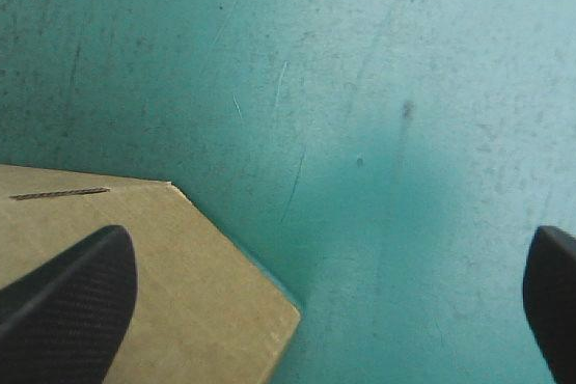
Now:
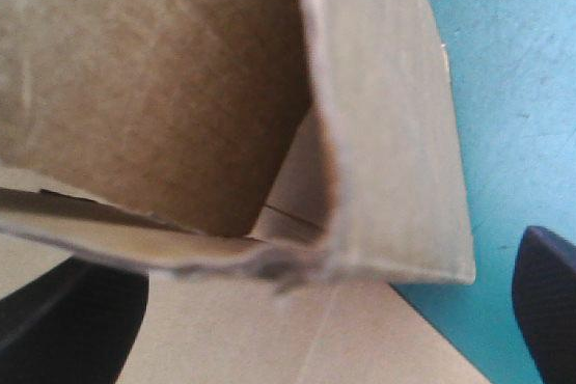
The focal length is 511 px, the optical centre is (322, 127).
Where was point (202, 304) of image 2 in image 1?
out of view
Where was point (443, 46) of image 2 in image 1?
[171, 179]
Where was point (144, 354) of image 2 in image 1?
out of view
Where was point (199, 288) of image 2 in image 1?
out of view
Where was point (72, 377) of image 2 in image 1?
on the gripper
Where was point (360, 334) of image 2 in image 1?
out of view
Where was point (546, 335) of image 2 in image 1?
on the gripper
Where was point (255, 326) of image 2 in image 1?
out of view
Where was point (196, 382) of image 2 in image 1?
out of view
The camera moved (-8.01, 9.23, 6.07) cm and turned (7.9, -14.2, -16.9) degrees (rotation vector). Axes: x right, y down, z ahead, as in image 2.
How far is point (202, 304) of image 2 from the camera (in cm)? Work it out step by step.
Match in image 1: out of view, so can't triangulate
Estimated depth ≈ 25.2 cm
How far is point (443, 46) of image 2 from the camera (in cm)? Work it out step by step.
Match in image 1: (171, 179)
Lens distortion: small
Corrected for the turn = (171, 179) rotated by (-7.9, 14.2, 16.9) degrees = (280, 220)
Shift in y = 220 − 46 = 174 px
Pixels from centre = 220 − 127 = 93 px
Depth = (focal length × move down − pixels from centre × move ahead) ÷ shift = (511 × 9.23 − 93 × 6.07) ÷ 174 = (4716.53 − 564.51) ÷ 174 = 4152.02 ÷ 174 = 23.9 cm
